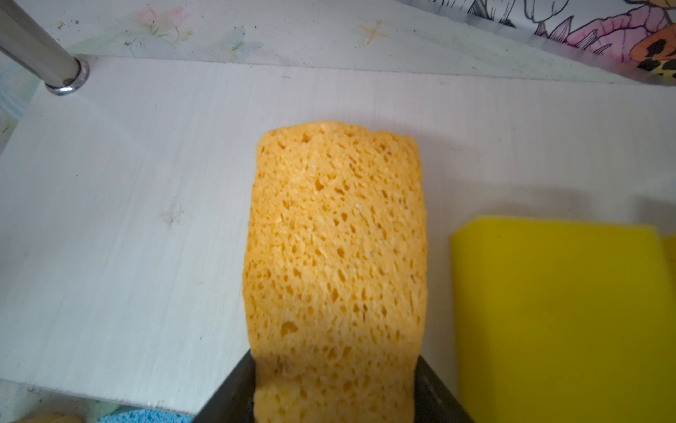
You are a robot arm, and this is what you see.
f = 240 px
Between the point at (x=586, y=154) and the point at (x=518, y=279), the object deeper in the scene is the point at (x=586, y=154).
The point at (x=599, y=30) appears at a camera distance of 243mm.
Measured in 3D, the distance from the point at (x=599, y=30) to the point at (x=518, y=279) is 324mm.
The range from the camera to the point at (x=498, y=290) is 92mm.
